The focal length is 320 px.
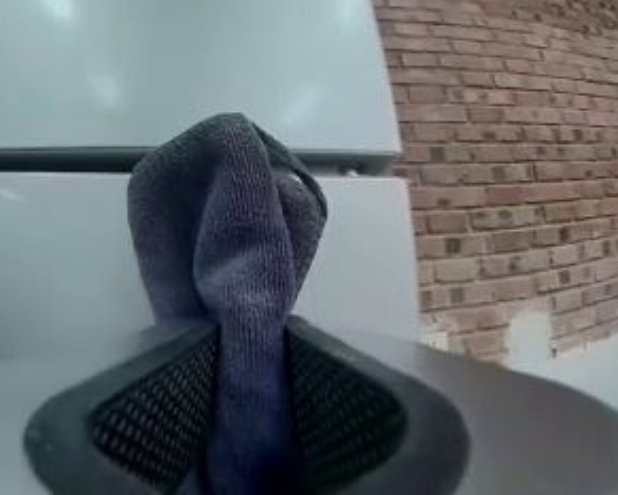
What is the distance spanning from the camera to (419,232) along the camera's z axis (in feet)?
2.571

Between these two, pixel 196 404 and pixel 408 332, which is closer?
pixel 196 404

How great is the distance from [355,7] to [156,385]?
0.683ft

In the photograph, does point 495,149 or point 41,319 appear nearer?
point 41,319

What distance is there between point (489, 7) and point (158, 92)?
126.2 cm

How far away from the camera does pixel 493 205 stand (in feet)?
2.652

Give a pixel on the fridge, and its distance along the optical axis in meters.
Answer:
(111, 13), 0.135 meters

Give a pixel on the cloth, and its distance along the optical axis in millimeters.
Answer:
(226,315), 100 millimeters

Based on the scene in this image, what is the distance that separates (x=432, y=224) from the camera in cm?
78.8

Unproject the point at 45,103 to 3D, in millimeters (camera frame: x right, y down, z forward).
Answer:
(-141, -71, 125)

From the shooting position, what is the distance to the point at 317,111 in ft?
0.490

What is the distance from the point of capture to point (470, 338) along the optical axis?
774 millimetres

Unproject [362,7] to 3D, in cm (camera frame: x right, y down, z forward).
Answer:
(3.8, -14.2, 16.1)

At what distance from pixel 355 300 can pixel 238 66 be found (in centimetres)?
12.8

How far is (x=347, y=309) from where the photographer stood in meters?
0.145

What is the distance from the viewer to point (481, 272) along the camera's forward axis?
2.591 ft

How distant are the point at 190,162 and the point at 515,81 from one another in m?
1.120

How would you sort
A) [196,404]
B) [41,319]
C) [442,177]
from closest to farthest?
[196,404] → [41,319] → [442,177]

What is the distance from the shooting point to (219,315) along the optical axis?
0.101 m
